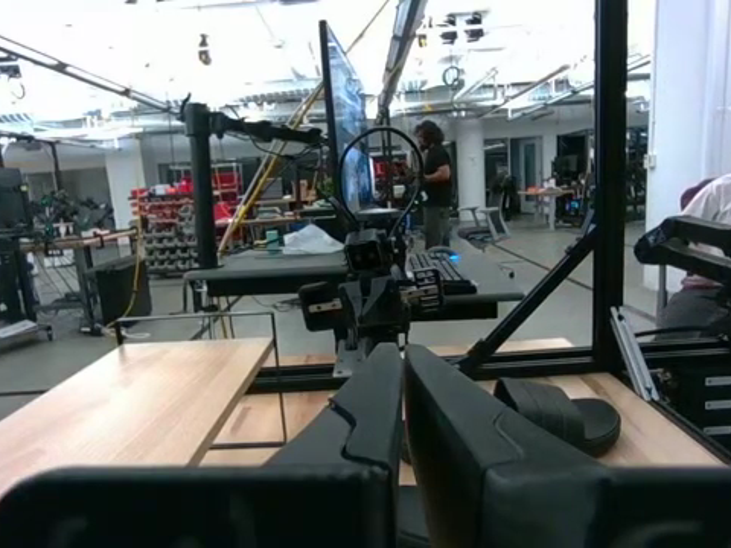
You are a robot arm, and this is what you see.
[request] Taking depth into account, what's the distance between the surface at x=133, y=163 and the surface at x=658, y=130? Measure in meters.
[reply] 4.2
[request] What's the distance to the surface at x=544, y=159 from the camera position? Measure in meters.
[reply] 4.5
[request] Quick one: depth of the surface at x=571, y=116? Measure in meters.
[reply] 4.4
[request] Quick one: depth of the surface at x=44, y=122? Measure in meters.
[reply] 4.2
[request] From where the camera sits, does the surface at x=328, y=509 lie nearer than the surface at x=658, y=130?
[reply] Yes
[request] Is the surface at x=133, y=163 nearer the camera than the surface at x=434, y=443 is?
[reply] No
